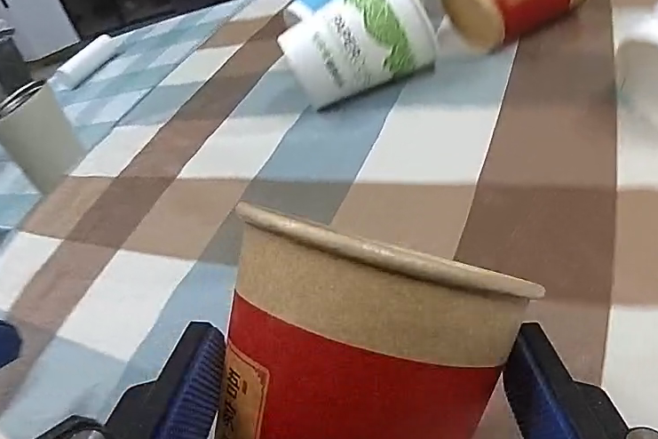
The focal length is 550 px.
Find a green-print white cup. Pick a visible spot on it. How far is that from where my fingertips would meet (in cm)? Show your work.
Where the fingertips would meet: at (367, 352), depth: about 12.9 cm
Green-print white cup: at (375, 35), depth: about 31.2 cm
Ahead = object depth - fingertip depth = 31.2 - 12.9 = 18.3 cm
Right of the fingertips: about 0.6 cm
Down from the fingertips: about -13.5 cm
Distance = sqrt(ahead^2 + right^2 + down^2) = sqrt(18.3^2 + 0.6^2 + (-13.5)^2) = 22.7 cm
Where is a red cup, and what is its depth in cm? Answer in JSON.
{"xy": [365, 355], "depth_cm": 9.1}
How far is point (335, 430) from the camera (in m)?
0.092
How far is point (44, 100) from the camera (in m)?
0.501
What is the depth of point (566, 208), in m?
0.225
